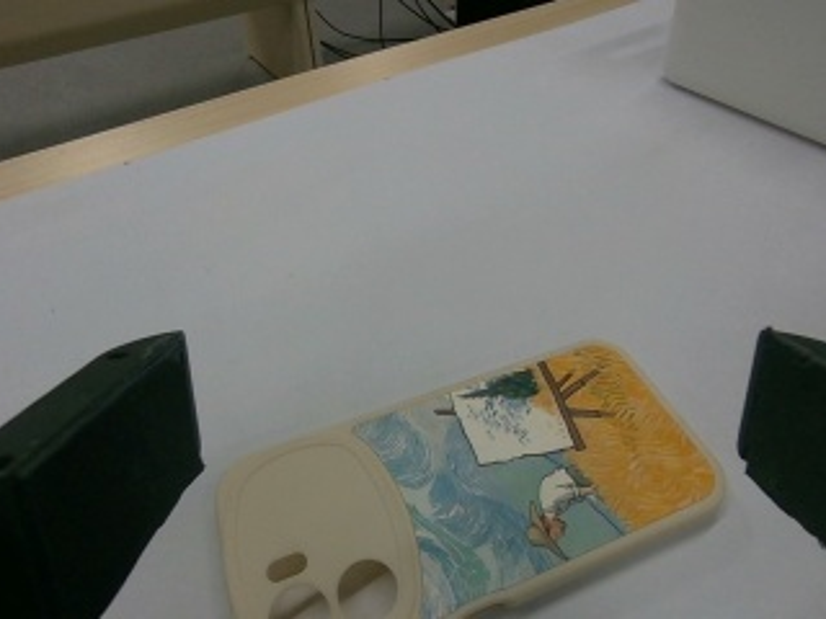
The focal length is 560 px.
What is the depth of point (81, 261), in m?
0.294
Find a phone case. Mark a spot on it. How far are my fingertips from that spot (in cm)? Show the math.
Where the fingertips would meet: pixel (471, 346), depth ~ 11.4 cm
Phone case: pixel (463, 496), depth ~ 19.3 cm
Ahead = object depth - fingertip depth = 19.3 - 11.4 = 7.9 cm
Right of the fingertips ~ 0.4 cm
Down from the fingertips ~ 5.7 cm
Distance = sqrt(ahead**2 + right**2 + down**2) = sqrt(7.9**2 + 0.4**2 + 5.7**2) = 9.7 cm
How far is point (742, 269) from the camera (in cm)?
28.4
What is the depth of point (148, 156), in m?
0.368
